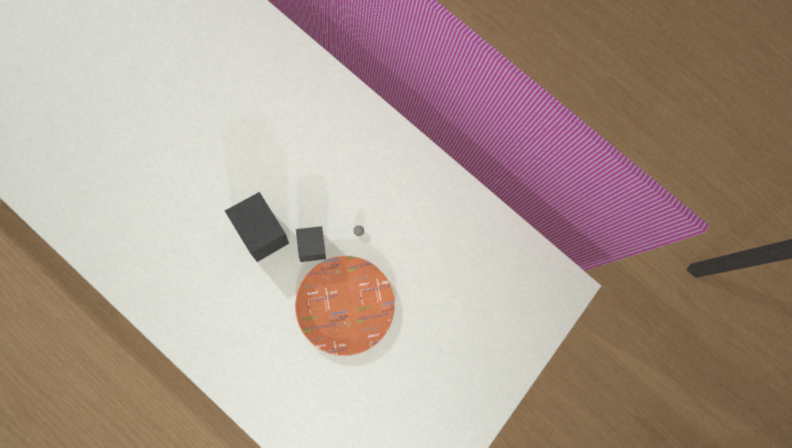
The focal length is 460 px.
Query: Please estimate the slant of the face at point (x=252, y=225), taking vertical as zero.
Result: ~90°.
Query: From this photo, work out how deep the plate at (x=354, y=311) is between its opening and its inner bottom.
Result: ~2.0 cm.
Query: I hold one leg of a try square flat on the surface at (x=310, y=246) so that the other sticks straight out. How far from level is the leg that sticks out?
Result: ~90°.
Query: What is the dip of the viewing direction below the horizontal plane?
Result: ~73°.
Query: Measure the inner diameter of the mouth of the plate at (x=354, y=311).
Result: ~21.1 cm.
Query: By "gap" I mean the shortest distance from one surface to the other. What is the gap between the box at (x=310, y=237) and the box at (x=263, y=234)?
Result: ~2.0 cm.
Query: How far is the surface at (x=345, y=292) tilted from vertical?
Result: ~90°.
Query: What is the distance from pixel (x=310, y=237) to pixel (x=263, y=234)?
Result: ~9.9 cm.
